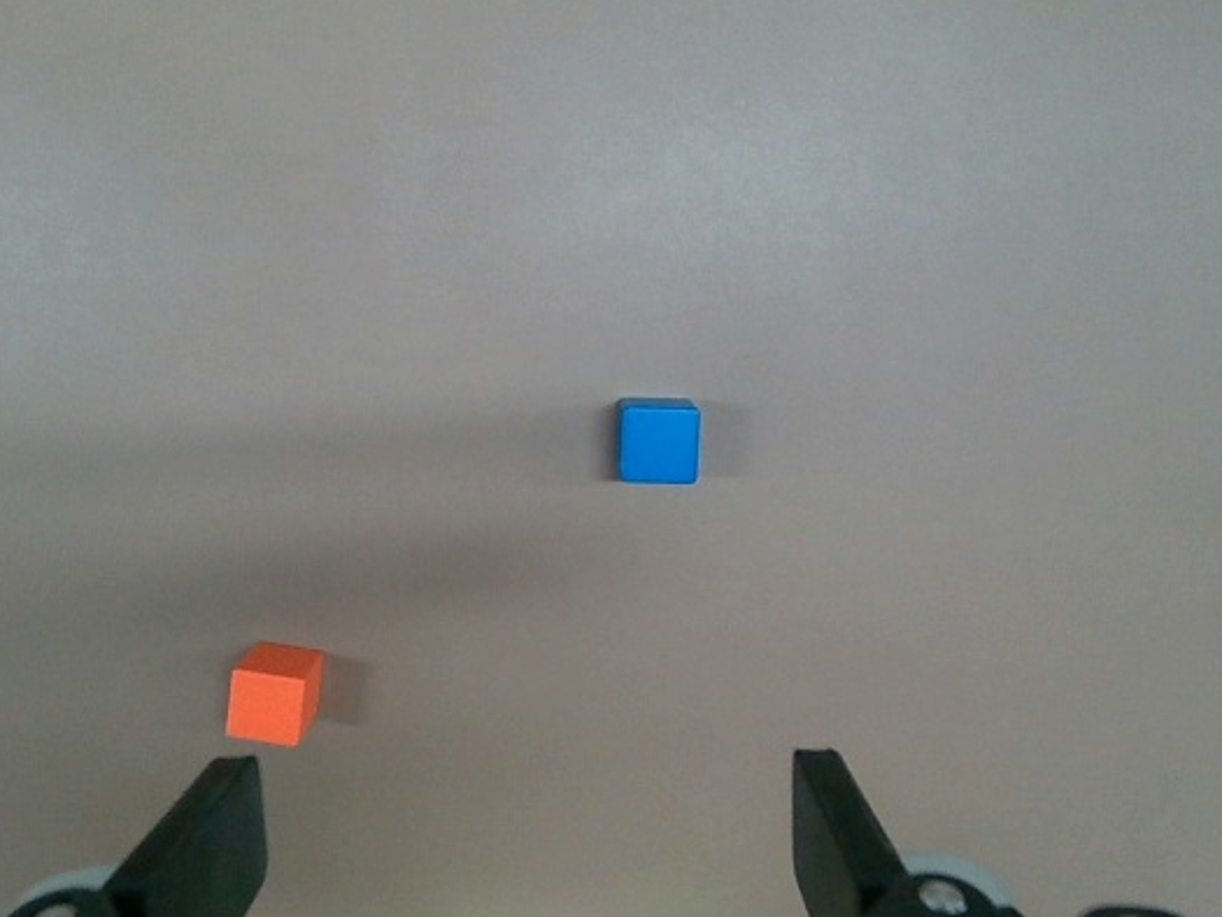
- Considering only the vertical axis of the image, is the orange-red cube at (280, 678) down or up from the blue block at (657, 429)?
- down
- Which horizontal direction should the orange-red cube at (280, 678) be moved so that it is in the centre of the image, not off to one side?
- right
- Is the blue block at (657, 429) narrow enough to fit between the fingers when they open to 30 millimeters? Yes or no?
- no
- Moving the orange-red cube at (280, 678) toward the blue block at (657, 429): is that a move to the left or to the right in this view?
- right
- Is the width of the orange-red cube at (280, 678) greater than 30 millimeters? Yes or no?
- yes
